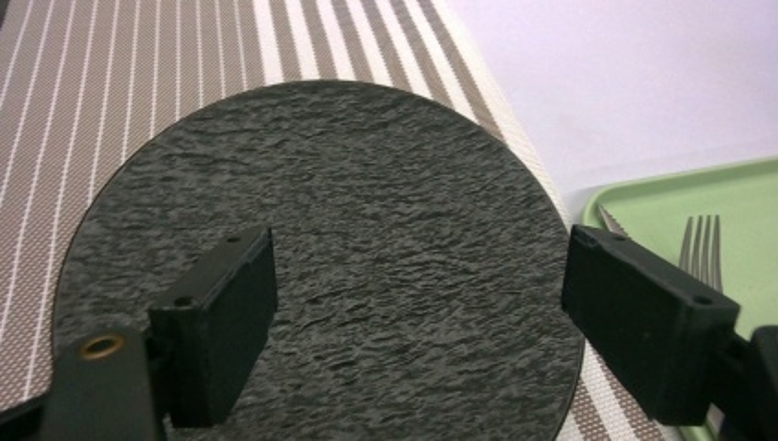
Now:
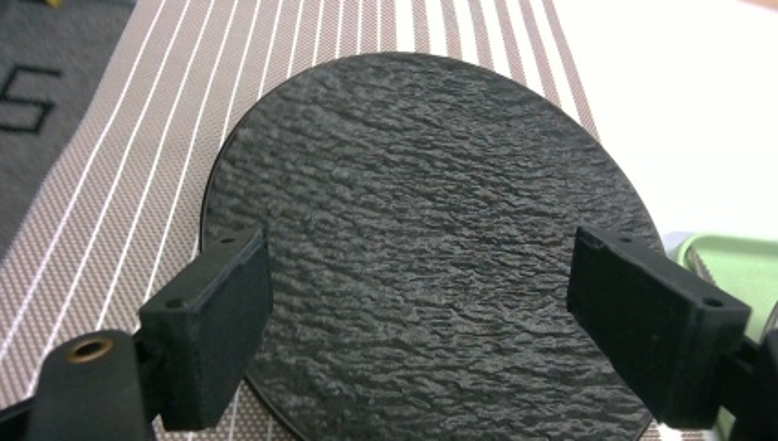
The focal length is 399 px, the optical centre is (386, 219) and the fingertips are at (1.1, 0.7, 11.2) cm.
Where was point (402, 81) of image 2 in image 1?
[265, 118]
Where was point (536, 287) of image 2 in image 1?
[441, 295]
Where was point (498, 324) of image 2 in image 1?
[404, 346]
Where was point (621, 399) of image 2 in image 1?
[538, 392]
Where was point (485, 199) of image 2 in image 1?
[373, 216]
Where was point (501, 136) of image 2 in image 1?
[381, 145]
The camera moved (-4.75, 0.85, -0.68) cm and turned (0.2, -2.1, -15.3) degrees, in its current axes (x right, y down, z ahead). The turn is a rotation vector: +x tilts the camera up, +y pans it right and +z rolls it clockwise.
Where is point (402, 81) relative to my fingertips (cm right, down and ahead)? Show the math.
Match in image 1: (265, 118)
Lens distortion: small
Without the rotation = (265, 118) rotated by (-0.2, 2.1, 15.3) degrees = (311, 94)
Shift in x = 311 - 402 = -91 px
Pixels from centre = 311 - 386 = -75 px
Depth = (focal length * move right - pixels from centre * move ahead) / shift = (399 * (-4.75) - (-75) * (-0.68)) / (-91) = (-1895.25 - 51) / (-91) = -1946.25 / (-91) = 21.4 cm
Right of the camera = (x - centre x) * depth / focal length = (402 - 386) * 21.4 / 399 = 0.9 cm
Down from the camera = (y - centre y) * depth / focal length = (81 - 219) * 21.4 / 399 = -7.4 cm
From the fingertips = (right, down, depth) - fingertips = (0.9, -7.4, 21.4) - (1.1, 0.7, 11.2) = (-0.2, -8.1, 10.2) cm
Would the fingertips close on that exact spot? no
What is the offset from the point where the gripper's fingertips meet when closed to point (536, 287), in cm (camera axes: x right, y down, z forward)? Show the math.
Match in image 1: (441, 295)
Lens distortion: small
Without the rotation = (441, 295) rotated by (-0.2, 2.1, 15.3) degrees = (433, 311)
Shift in x = 433 - 536 = -103 px
Pixels from centre = 433 - 386 = 47 px
Depth = (focal length * move right - pixels from centre * move ahead) / shift = (399 * (-4.75) - 47 * (-0.68)) / (-103) = (-1895.25 - (-31.96)) / (-103) = -1863.29 / (-103) = 18.1 cm
Right of the camera = (x - centre x) * depth / focal length = (536 - 386) * 18.1 / 399 = 6.8 cm
Down from the camera = (y - centre y) * depth / focal length = (287 - 219) * 18.1 / 399 = 3.1 cm
From the fingertips = (right, down, depth) - fingertips = (6.8, 3.1, 18.1) - (1.1, 0.7, 11.2) = (5.7, 2.4, 6.9) cm
Would the fingertips close on that exact spot? no
